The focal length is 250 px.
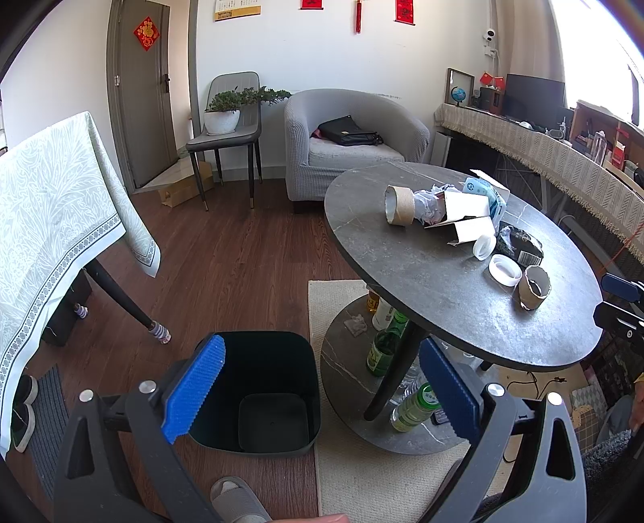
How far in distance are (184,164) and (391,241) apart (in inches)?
107.88

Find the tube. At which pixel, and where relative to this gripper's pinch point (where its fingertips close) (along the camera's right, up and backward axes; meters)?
[399,204], offset (0.083, 0.099, -0.111)

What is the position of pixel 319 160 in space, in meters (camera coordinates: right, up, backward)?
(-0.002, 0.495, -1.080)

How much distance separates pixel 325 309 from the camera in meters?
0.84

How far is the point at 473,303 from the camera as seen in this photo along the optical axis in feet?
0.60

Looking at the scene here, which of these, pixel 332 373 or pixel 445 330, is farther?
pixel 332 373

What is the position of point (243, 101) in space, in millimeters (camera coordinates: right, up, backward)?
(-418, 903, -1088)

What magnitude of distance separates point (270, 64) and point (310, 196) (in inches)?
39.91

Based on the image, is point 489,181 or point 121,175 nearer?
point 489,181

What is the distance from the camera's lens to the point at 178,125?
85.62 inches

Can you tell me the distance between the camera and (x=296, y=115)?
37.41 inches

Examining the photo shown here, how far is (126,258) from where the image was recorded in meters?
1.02

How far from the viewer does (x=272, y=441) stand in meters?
0.49

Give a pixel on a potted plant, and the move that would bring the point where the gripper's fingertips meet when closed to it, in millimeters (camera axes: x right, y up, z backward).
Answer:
(226, 109), offset (-497, 870, -920)

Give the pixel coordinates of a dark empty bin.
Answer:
(262,390)

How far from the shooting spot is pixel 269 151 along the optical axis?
1.60 meters

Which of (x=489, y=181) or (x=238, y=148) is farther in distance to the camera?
(x=238, y=148)

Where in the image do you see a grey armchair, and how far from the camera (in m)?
[354, 155], 1.077 m

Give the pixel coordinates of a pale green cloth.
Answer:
(56, 209)

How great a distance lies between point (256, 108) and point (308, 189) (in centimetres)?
71.3

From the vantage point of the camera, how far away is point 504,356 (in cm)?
14.0

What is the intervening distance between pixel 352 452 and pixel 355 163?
1.14 meters
